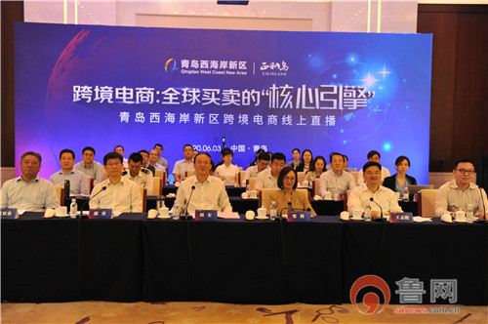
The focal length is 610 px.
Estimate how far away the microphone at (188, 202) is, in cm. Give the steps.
Edge pixels: (192, 185), (187, 219)
Actual span across the view ≈ 31.7 cm
Span in pixels = √((192 − 187)² + (219 − 185)²) = 34 px
Distance from the camera = focal length × actual span / span in pixels = 610 × 31.7 / 34 = 568.7 cm
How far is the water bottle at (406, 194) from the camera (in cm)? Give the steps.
Edge pixels: (406, 186), (406, 200)
Actual span across the view ≈ 17.1 cm
Span in pixels = 200 − 186 = 14 px
Distance from the camera = focal length × actual span / span in pixels = 610 × 17.1 / 14 = 745.1 cm
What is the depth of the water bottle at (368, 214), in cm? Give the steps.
Edge pixels: (367, 206), (367, 221)
Actual span across the view ≈ 13.5 cm
Span in pixels = 221 − 206 = 15 px
Distance from the camera = focal length × actual span / span in pixels = 610 × 13.5 / 15 = 549.0 cm
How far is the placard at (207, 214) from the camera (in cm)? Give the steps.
Edge pixels: (194, 215), (217, 215)
Actual span across the view ≈ 20.5 cm
Span in pixels = 217 − 194 = 23 px
Distance from the camera = focal length × actual span / span in pixels = 610 × 20.5 / 23 = 543.7 cm
